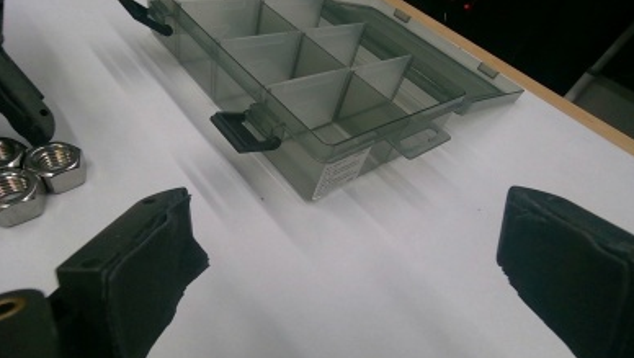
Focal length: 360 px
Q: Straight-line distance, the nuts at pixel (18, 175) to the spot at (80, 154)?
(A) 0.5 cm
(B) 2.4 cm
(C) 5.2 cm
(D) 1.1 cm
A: B
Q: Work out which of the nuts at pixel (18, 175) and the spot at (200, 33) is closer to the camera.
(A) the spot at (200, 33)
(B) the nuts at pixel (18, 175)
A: B
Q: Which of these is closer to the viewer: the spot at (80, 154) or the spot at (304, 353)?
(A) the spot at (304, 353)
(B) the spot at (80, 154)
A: A
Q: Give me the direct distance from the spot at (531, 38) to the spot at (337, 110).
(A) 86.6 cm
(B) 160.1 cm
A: B
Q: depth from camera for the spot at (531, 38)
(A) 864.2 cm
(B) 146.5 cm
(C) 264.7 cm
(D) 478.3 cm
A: B
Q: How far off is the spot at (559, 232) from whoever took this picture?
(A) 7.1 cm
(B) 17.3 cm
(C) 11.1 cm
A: A
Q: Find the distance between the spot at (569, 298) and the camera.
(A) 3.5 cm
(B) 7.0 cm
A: B
